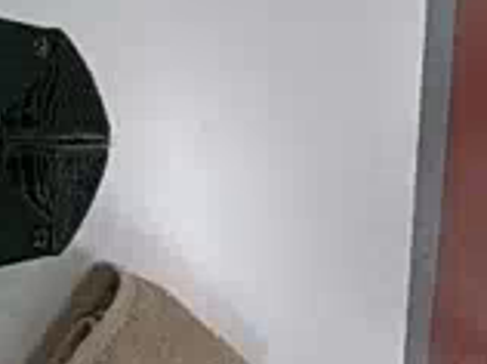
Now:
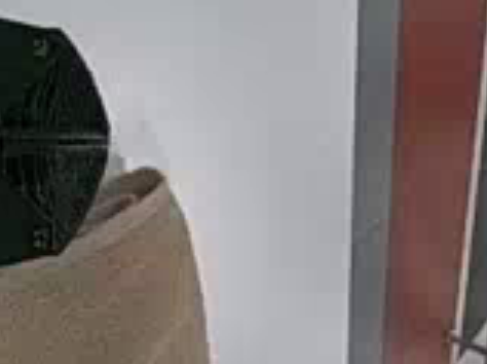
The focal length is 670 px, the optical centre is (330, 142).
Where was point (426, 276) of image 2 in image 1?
[475, 293]
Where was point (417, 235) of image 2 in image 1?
[467, 252]
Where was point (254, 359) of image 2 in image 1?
out of view
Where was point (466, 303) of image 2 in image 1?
out of view
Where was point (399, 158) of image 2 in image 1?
[450, 173]
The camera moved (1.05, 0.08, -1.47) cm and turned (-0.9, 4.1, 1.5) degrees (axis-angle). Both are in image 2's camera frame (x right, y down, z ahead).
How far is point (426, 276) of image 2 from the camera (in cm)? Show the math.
Same point in image 1: (475, 293)
Lens distortion: small
With the camera's turn undone = (475, 293) rotated by (0.9, -4.1, -1.5) degrees = (429, 277)
Disparity in x = 429 - 426 = 3 px, too small to triangulate
Depth ~ 314.3 cm
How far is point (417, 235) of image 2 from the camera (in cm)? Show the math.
Same point in image 1: (467, 252)
Lens distortion: small
With the camera's turn undone = (467, 252) rotated by (0.9, -4.1, -1.5) degrees = (420, 237)
Disparity in x = 420 - 417 = 3 px, too small to triangulate
Depth ~ 292.3 cm
